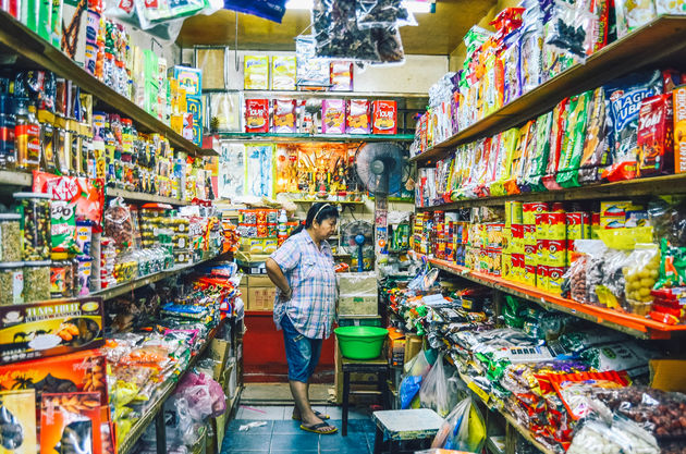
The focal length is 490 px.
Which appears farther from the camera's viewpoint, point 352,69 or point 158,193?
point 352,69

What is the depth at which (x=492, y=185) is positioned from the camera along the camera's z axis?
2.95 metres

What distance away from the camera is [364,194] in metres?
6.12

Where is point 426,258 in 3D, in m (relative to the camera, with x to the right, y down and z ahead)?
(0.77, 0.29, 4.59)

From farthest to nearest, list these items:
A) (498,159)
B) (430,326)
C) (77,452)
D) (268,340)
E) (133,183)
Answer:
(268,340), (430,326), (498,159), (133,183), (77,452)

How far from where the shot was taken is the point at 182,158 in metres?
3.67

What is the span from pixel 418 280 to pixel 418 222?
0.88 meters

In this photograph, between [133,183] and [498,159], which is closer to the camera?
[133,183]

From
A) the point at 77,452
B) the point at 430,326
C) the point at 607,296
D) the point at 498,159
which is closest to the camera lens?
the point at 77,452

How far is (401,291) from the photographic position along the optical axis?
477 cm

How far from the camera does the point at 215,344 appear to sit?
13.3 feet

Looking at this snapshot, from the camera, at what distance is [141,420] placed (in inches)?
80.9

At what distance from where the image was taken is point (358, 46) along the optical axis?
236cm

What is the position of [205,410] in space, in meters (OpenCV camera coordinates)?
(-0.87, 1.17, 3.13)

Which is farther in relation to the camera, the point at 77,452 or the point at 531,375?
the point at 531,375

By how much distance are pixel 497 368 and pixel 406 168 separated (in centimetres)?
422

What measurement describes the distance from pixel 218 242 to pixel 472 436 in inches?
106

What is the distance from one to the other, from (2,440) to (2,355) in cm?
23

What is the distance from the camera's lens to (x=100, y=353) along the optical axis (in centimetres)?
162

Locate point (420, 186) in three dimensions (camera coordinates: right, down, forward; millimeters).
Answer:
(835, -432, 5305)

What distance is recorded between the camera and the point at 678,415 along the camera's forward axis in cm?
148

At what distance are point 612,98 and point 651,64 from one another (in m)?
0.18

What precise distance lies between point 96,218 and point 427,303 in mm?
2672
